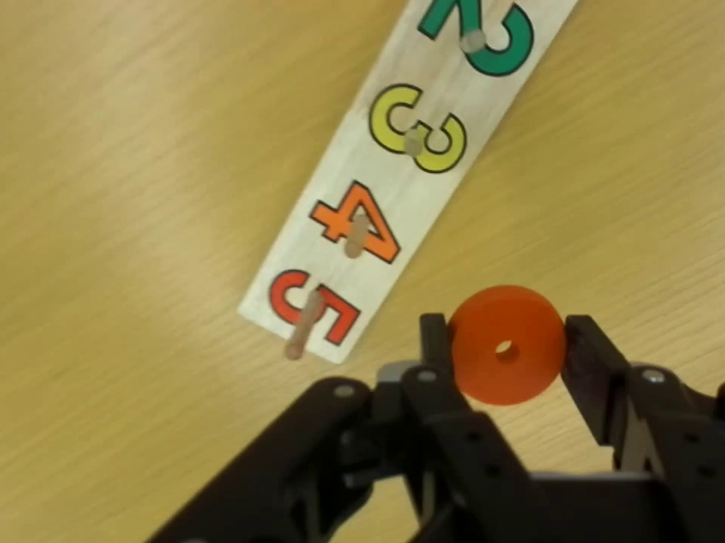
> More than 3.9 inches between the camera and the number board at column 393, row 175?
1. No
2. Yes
2.
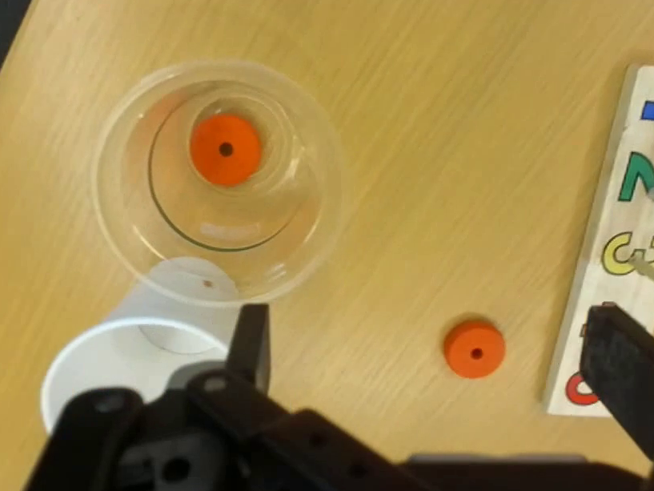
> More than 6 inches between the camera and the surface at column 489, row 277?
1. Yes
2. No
1.
